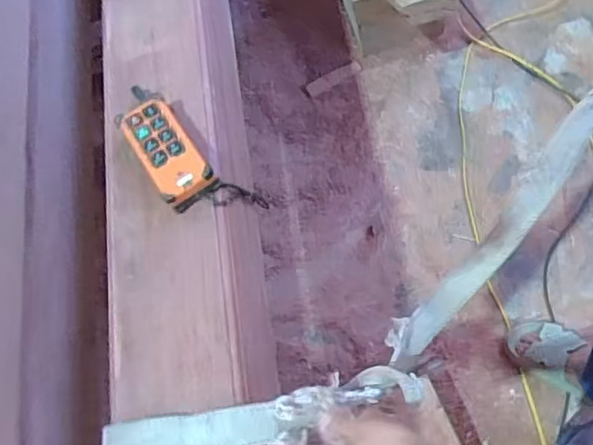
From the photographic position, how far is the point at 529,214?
81.2cm

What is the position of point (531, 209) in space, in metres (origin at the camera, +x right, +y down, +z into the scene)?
(0.347, -0.020, 0.806)

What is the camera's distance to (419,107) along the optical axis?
62.22 inches

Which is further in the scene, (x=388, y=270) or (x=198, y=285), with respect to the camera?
(x=388, y=270)

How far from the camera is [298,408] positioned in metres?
0.71

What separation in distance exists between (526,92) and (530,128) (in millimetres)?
122

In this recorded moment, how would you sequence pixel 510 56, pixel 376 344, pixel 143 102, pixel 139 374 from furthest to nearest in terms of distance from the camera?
pixel 510 56
pixel 376 344
pixel 143 102
pixel 139 374

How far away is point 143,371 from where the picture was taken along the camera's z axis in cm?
78.3

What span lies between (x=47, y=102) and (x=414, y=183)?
0.86 meters

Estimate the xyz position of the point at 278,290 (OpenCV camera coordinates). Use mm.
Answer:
(-36, 168, 1488)

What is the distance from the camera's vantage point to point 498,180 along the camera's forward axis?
4.812 feet

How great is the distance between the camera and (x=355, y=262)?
147.7 cm

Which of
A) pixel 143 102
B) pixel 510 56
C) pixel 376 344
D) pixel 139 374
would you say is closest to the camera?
pixel 139 374

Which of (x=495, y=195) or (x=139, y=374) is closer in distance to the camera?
(x=139, y=374)

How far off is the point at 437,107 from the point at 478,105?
11.8 centimetres

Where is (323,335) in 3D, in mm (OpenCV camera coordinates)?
(74, 270, 1422)

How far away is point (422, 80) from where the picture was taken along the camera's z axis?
162.0 cm

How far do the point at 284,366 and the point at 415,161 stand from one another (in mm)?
623

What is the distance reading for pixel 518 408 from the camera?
1.29 metres

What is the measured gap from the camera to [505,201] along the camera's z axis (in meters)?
1.44

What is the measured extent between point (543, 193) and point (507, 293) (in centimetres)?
63.2

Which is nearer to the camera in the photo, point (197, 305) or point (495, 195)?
point (197, 305)

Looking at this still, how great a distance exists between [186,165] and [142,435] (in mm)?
339
